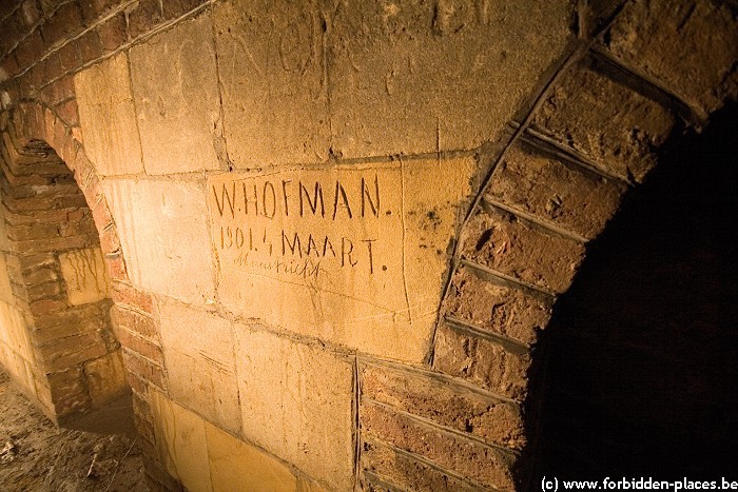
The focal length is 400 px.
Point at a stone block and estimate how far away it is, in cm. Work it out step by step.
Position in the image: (341, 249)
Endpoints: (214, 249), (446, 249)
Apparent size = 446 - 214 = 232 px
Physical size ≈ 30.1 cm
Distance from the camera = focal length × physical size / apparent size = 400 × 30.1 / 232 = 51.9 cm
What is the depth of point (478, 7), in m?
0.385
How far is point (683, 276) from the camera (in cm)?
48.5
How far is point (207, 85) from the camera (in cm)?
59.6
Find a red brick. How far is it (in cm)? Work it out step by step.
Position in the image: (446, 405)
Endpoints: (362, 375), (524, 432)
Apparent size = √((524 - 362)² + (432 - 375)²) = 172 px
Physical size ≈ 20.6 cm
Distance from the camera = focal length × physical size / apparent size = 400 × 20.6 / 172 = 47.9 cm
